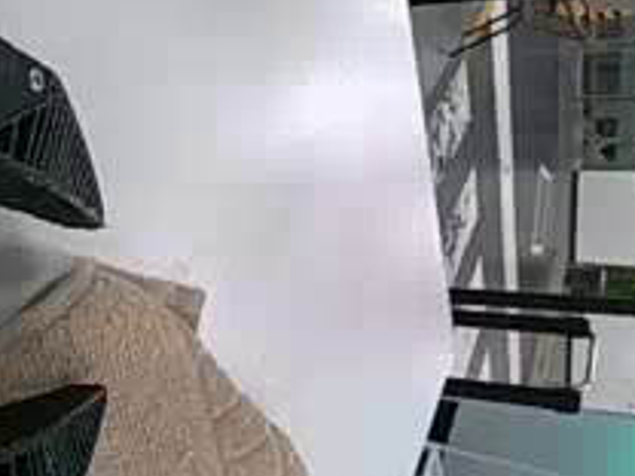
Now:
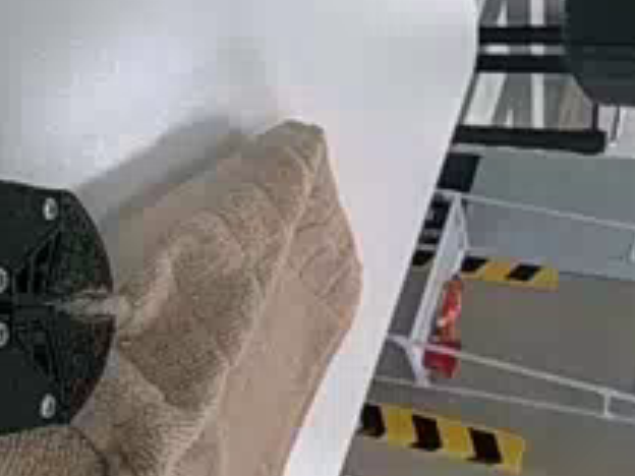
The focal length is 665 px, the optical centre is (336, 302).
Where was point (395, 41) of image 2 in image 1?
[368, 362]
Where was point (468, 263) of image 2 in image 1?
out of view
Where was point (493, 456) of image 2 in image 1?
out of view
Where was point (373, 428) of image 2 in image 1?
out of view
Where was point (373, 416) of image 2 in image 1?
out of view
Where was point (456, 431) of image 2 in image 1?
out of view
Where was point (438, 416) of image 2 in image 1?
out of view
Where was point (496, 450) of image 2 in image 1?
out of view
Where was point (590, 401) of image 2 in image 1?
out of view
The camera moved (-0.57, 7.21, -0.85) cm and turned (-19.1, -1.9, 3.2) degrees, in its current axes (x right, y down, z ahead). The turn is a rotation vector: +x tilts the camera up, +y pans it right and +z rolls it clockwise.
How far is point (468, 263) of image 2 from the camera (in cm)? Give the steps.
In image 1: out of view, so can't triangulate
Estimated depth ≈ 238.0 cm
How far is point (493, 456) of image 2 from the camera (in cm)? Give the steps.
In image 1: out of view, so can't triangulate
Estimated depth ≈ 202.7 cm
